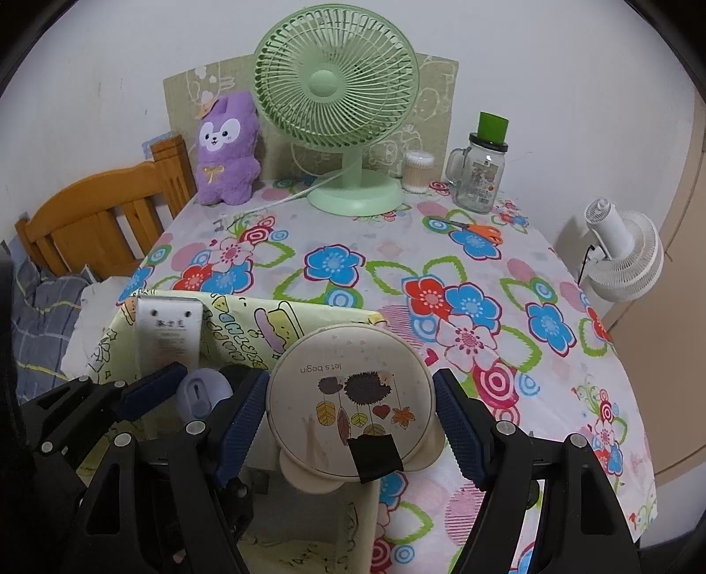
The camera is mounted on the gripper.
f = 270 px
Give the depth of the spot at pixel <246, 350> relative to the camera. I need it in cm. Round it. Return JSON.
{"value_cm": 19}

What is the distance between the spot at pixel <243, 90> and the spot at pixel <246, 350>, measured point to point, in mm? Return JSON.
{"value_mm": 496}

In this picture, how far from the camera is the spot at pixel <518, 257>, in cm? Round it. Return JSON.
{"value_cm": 36}

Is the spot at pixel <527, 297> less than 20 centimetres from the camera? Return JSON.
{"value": false}

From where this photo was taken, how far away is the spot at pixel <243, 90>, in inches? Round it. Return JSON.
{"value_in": 15}

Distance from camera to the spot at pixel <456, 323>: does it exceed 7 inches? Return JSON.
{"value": true}

